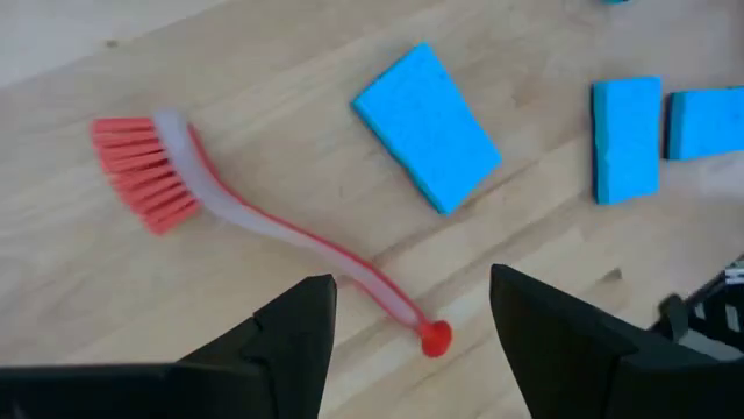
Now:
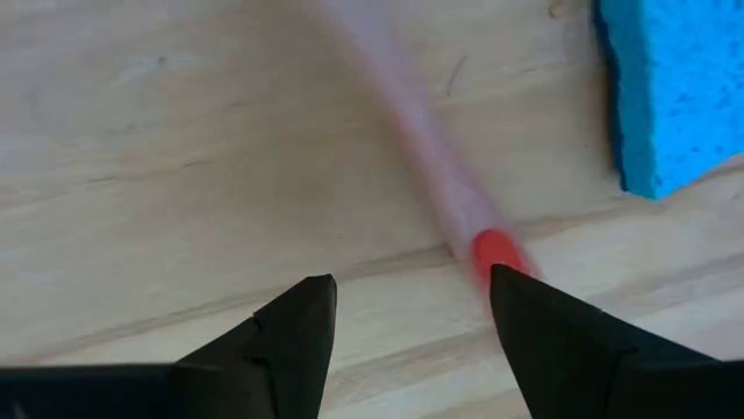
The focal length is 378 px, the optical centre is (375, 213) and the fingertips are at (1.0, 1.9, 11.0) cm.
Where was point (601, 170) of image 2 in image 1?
[424, 208]
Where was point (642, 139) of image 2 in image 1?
[428, 189]
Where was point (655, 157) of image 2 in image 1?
[434, 194]
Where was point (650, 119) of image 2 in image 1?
[419, 176]
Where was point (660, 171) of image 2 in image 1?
[440, 199]
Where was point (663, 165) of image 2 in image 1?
[441, 197]
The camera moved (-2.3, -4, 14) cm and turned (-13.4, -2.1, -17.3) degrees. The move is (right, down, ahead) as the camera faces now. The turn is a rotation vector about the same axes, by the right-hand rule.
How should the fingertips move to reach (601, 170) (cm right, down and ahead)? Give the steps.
In image 1: (424, 208)
Lens distortion: small
Without the rotation = (424, 208) rotated by (13.4, 2.1, 17.3) degrees = (452, 136)
Parallax in x = 452 - 601 = -149 px
Pixels from centre = 452 - 375 = 77 px
Depth = (focal length · move right - pixels from centre · move ahead) / parallax = (378 · (-2.3) - 77 · 14) / (-149) = (-869.4 - 1078) / (-149) = -1947.4 / (-149) = 13.1 cm
Right of the camera = (x - centre x) · depth / focal length = (601 - 375) · 13.1 / 378 = 7.8 cm
Down from the camera = (y - centre y) · depth / focal length = (170 - 213) · 13.1 / 378 = -1.5 cm
From the fingertips = (right, down, depth) - fingertips = (7.8, -1.5, 13.1) - (1.0, 1.9, 11.0) = (6.8, -3.4, 2.1) cm
Between the fingers? no
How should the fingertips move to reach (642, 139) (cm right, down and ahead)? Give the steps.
In image 1: (428, 189)
Lens distortion: small
Without the rotation = (428, 189) rotated by (13.4, 2.1, 17.3) degrees = (463, 118)
Parallax in x = 463 - 642 = -179 px
Pixels from centre = 463 - 375 = 88 px
Depth = (focal length · move right - pixels from centre · move ahead) / parallax = (378 · (-2.3) - 88 · 14) / (-179) = (-869.4 - 1232) / (-179) = -2101.4 / (-179) = 11.7 cm
Right of the camera = (x - centre x) · depth / focal length = (642 - 375) · 11.7 / 378 = 8.3 cm
Down from the camera = (y - centre y) · depth / focal length = (139 - 213) · 11.7 / 378 = -2.3 cm
From the fingertips = (right, down, depth) - fingertips = (8.3, -2.3, 11.7) - (1.0, 1.9, 11.0) = (7.3, -4.2, 0.7) cm
Between the fingers? no
